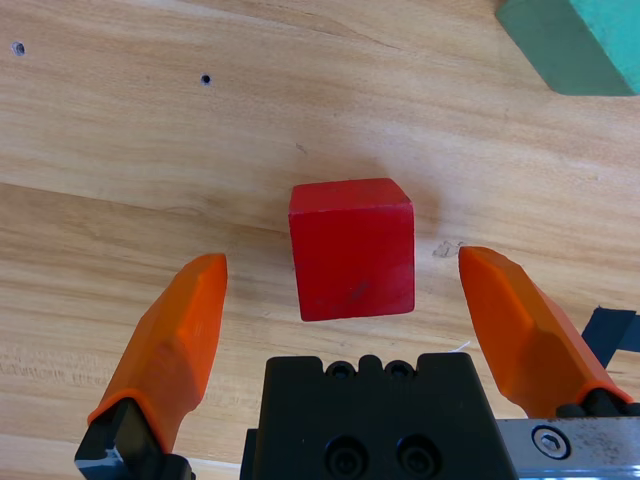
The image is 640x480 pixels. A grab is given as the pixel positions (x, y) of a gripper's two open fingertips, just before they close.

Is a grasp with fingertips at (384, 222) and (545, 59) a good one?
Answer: No

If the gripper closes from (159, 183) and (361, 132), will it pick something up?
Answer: No

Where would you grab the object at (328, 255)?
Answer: [[269, 241], [426, 227]]

